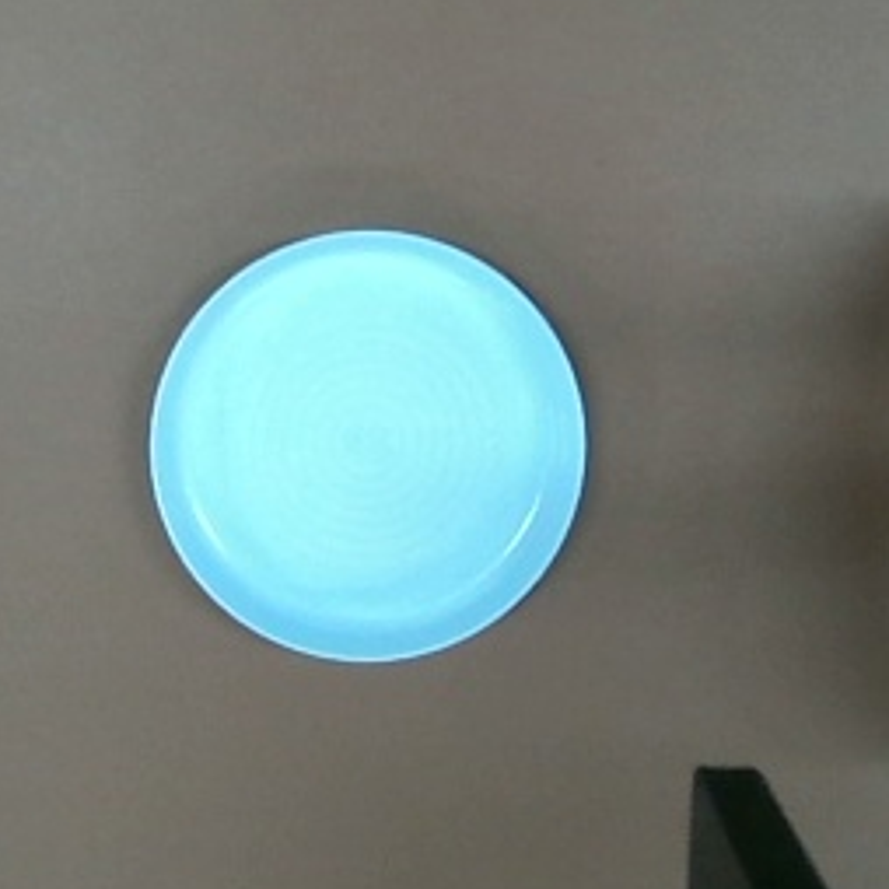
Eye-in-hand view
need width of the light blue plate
Probably around 18.5 cm.

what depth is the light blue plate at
Depth: 59.2 cm.

